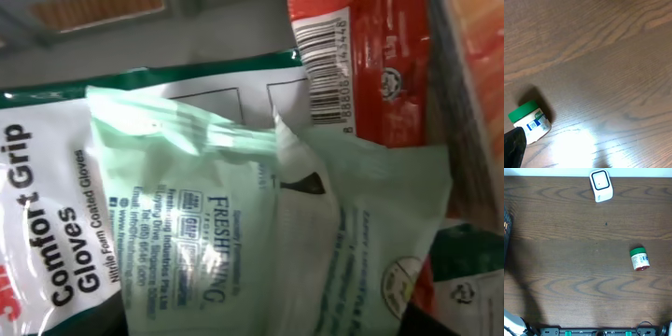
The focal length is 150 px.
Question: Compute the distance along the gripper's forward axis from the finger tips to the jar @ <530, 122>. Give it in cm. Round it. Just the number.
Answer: 18

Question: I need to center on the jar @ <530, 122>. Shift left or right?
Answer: left

